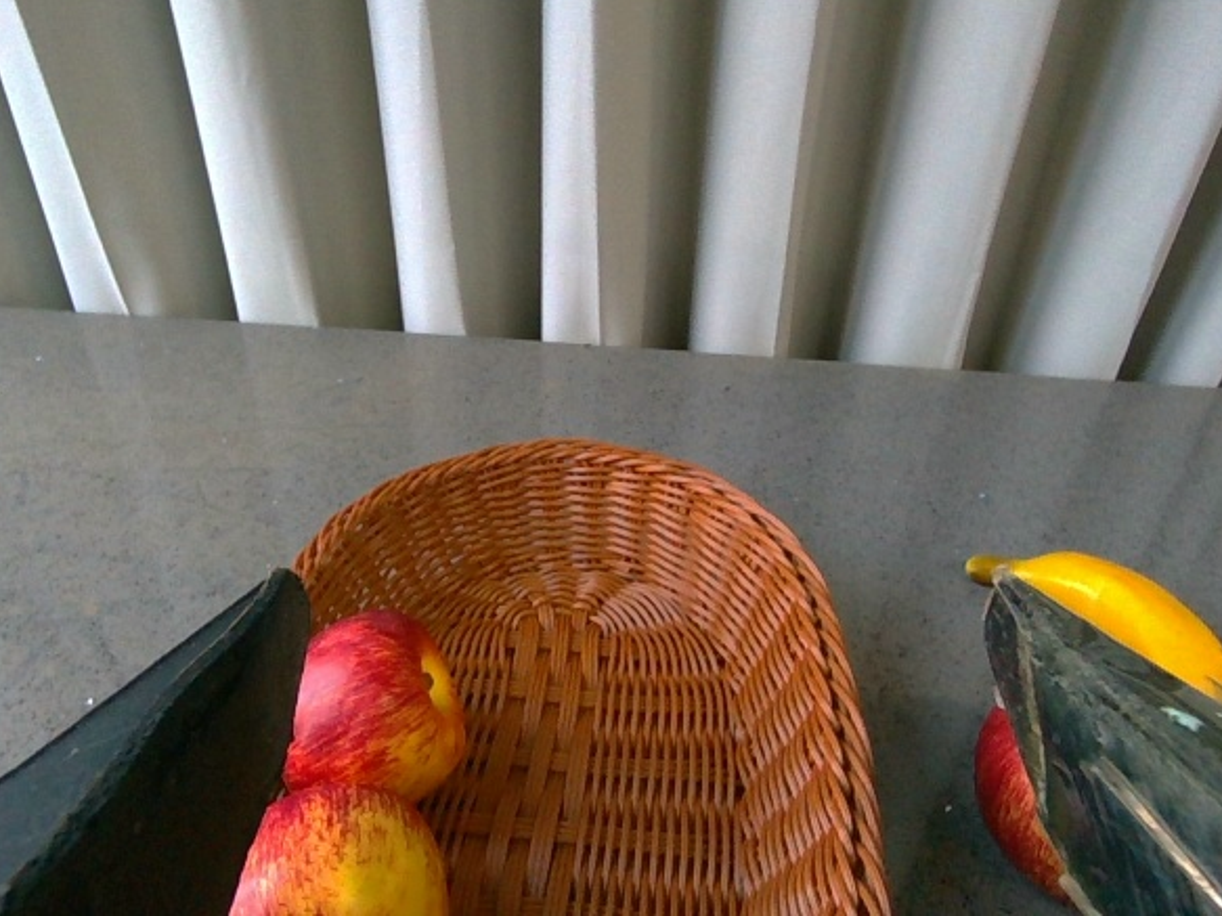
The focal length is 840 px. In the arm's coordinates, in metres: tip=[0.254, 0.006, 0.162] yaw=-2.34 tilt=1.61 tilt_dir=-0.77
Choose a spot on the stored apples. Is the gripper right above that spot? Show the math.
Stored apples: pixel (380, 703)
Where the gripper would land: below the picture
Offset right in the picture ≈ -0.066 m
Offset up in the picture ≈ 0.124 m
Picture right, in the arm's axes = (cos(yaw), sin(yaw)) = (cos(-2.34), sin(-2.34)) = (-0.696, -0.718)
Picture up, in the arm's axes = (-sin(yaw), cos(yaw)) = (0.718, -0.696)
Move = offset right × picture right + offset up × picture up = -0.066 × (-0.696, -0.718) + 0.124 × (0.718, -0.696) = (0.135, -0.039) m
Target = tip + move = (0.254, 0.006) + (0.135, -0.039) = (0.389, -0.033) m
Length of the move = √(0.135² + (-0.039)²) = 0.141 m
Lined up (within 0.02 m)? 0.141 ≥ 0.02, so no
